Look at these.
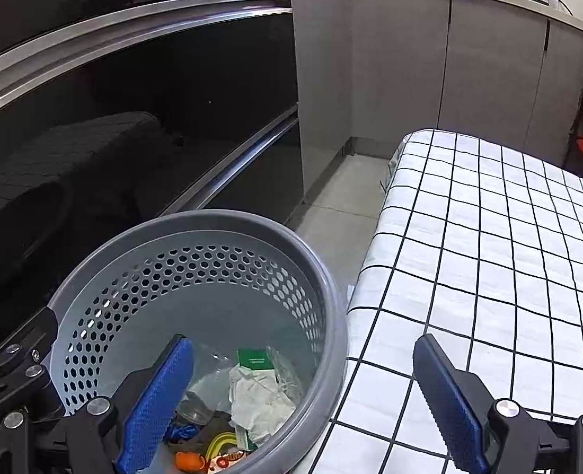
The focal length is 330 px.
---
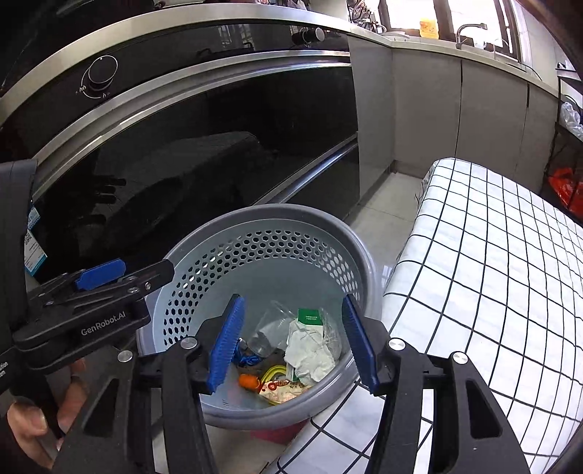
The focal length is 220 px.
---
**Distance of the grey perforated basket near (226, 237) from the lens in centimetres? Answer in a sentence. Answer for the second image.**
That's 31.9 cm.

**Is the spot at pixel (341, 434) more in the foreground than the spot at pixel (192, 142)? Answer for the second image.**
Yes.

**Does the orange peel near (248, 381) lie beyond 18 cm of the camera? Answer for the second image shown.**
Yes.

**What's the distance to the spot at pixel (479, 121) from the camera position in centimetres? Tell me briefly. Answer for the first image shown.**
Roughly 102.7 cm from the viewpoint.

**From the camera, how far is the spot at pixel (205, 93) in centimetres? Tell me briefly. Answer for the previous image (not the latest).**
Close to 48.1 cm.

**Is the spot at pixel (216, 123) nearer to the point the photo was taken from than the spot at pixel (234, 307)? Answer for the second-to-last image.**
No.

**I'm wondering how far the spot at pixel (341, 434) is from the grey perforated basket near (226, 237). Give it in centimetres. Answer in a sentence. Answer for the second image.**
The distance is about 28.4 cm.

